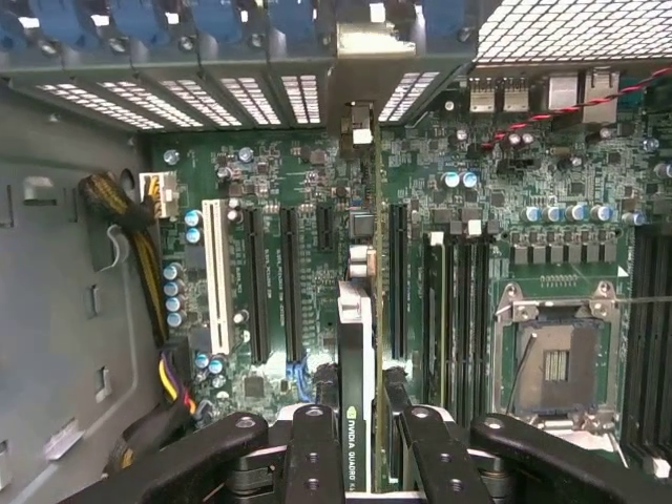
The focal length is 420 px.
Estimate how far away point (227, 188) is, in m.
0.233
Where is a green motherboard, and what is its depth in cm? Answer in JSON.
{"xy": [285, 188], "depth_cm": 23.4}
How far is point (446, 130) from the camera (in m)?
0.230
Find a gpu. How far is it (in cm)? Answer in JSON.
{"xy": [358, 347], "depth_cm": 13.0}
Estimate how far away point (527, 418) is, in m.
0.250
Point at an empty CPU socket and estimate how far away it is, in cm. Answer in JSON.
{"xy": [554, 362], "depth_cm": 24.8}
